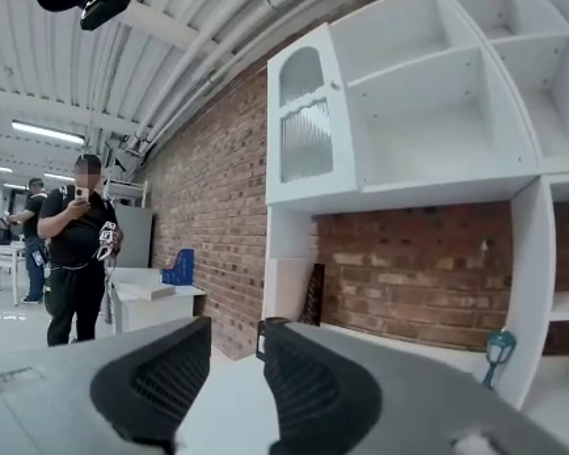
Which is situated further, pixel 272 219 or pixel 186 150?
pixel 186 150

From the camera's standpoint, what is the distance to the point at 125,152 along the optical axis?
2522 millimetres

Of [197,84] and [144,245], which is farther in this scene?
[144,245]

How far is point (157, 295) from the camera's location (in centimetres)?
101.8

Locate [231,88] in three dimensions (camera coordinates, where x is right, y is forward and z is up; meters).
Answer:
(-0.413, 1.444, 1.213)

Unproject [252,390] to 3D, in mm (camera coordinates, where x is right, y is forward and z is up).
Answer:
(-61, 426, -416)

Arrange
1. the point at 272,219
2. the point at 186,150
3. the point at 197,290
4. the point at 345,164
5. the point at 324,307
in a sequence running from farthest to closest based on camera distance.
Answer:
the point at 186,150 > the point at 197,290 > the point at 324,307 > the point at 272,219 > the point at 345,164

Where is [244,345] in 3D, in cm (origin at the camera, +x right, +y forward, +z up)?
(-21.3, 108.5, -71.4)

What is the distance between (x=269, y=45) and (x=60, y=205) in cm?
184.8

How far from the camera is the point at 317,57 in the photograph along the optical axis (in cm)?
55.4

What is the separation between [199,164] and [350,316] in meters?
1.63

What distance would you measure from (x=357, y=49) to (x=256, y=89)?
0.84 metres

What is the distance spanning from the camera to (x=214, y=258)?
4.442ft

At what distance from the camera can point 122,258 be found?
188.9 cm

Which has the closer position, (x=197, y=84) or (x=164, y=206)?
(x=197, y=84)

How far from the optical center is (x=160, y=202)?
7.208ft

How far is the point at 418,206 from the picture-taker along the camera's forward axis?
657mm

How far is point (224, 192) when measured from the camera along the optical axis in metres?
1.35

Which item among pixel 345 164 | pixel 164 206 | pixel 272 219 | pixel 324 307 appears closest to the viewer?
pixel 345 164

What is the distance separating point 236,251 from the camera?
3.984 feet

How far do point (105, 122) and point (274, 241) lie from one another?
326.5cm

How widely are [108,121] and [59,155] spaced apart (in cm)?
233.7

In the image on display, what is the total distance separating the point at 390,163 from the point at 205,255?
1320 millimetres
